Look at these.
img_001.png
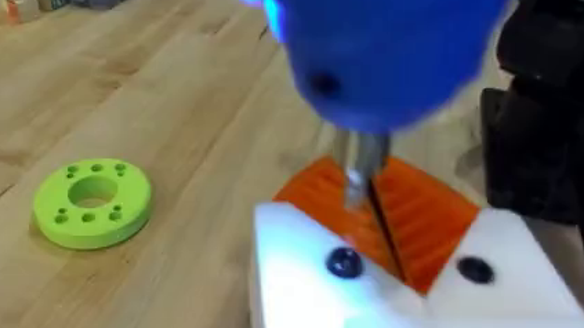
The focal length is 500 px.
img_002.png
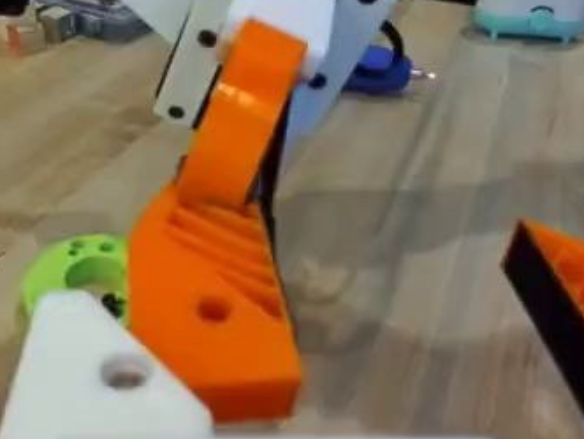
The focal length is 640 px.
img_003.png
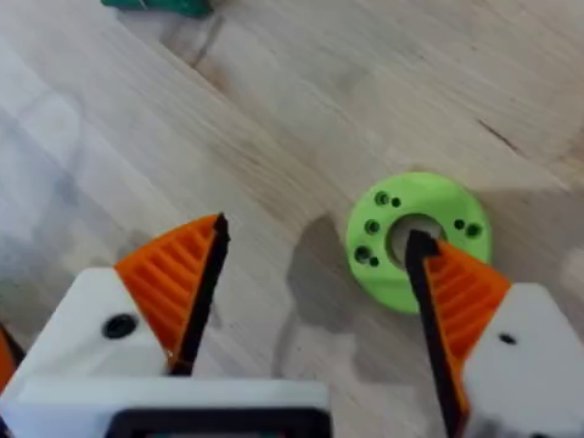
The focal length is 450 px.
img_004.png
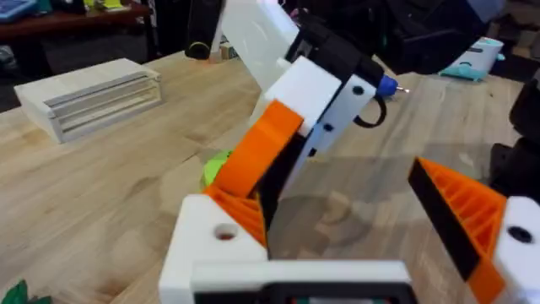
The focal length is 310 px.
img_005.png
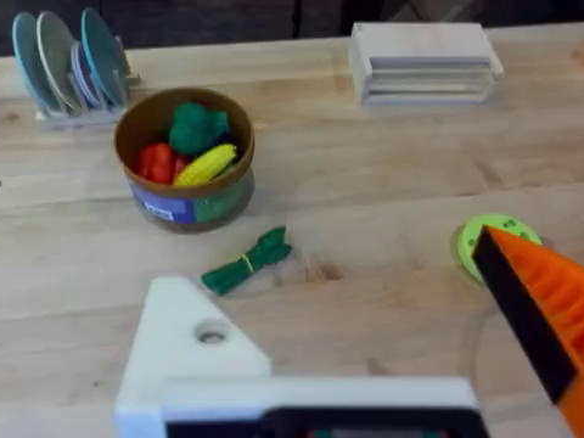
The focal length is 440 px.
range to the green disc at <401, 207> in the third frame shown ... 10.8 in.
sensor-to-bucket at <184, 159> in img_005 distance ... 18.5 in.
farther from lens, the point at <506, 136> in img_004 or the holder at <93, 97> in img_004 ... The point at <506, 136> in img_004.
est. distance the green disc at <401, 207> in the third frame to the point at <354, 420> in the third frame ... 5.9 in.
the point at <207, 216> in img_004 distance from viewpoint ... 4.9 in.
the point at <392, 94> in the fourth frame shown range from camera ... 24.9 in.
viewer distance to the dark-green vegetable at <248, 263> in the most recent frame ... 17.8 in.
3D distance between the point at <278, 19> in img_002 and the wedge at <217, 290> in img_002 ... 3.6 in.
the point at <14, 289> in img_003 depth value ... 15.9 in.
